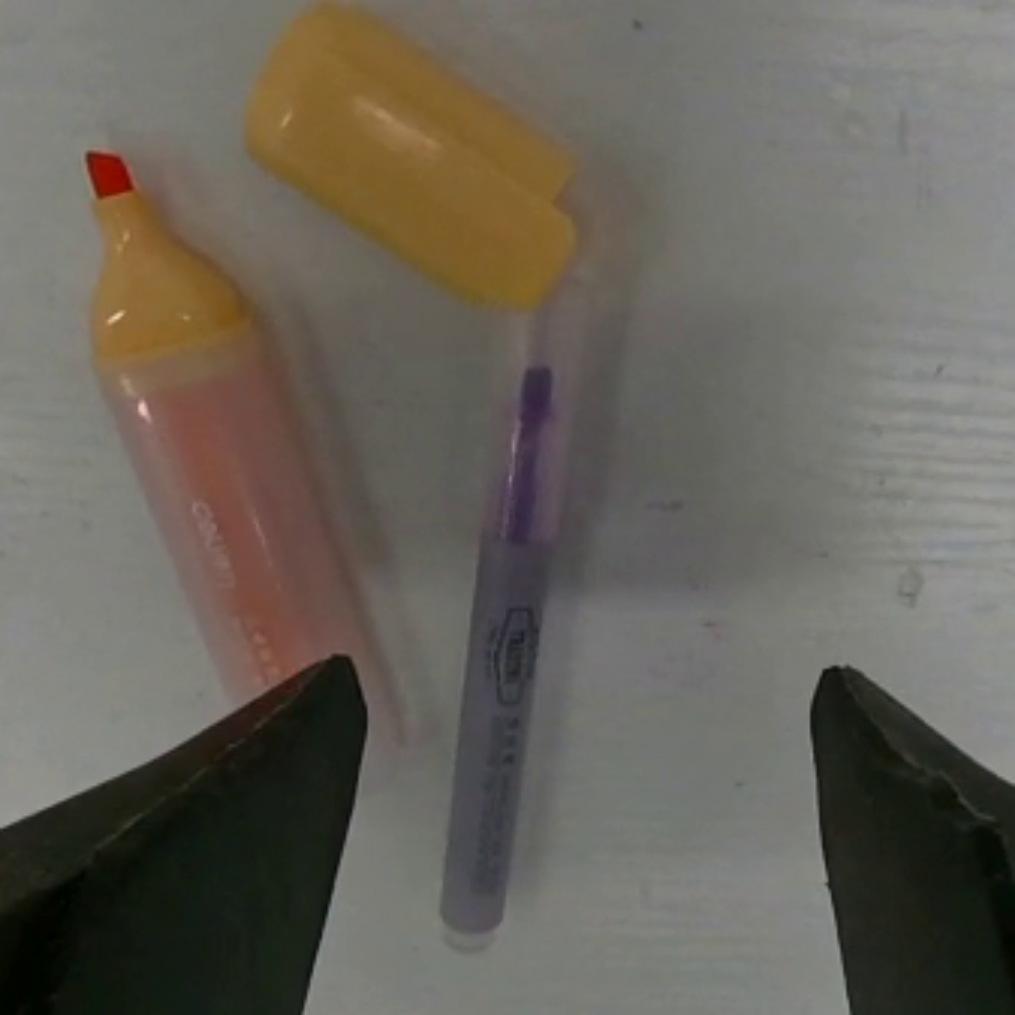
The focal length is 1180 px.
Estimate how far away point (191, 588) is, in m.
0.182
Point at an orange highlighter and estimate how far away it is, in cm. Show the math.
Pixel: (185, 365)
Edges: (139, 472), (293, 410)
Span in the image = sqrt((293 - 139)^2 + (472 - 410)^2) = 166 px
Real span: about 2.4 cm
Depth = focal length * real span / span in the image = 1180 * 2.4 / 166 = 17.1 cm
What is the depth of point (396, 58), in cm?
14.5
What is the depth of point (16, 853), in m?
0.087
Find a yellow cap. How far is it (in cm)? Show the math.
Pixel: (356, 118)
Edges: (268, 58), (566, 257)
Span in the image = sqrt((566 - 268)^2 + (257 - 58)^2) = 358 px
Real span: about 4.4 cm
Depth = focal length * real span / span in the image = 1180 * 4.4 / 358 = 14.5 cm
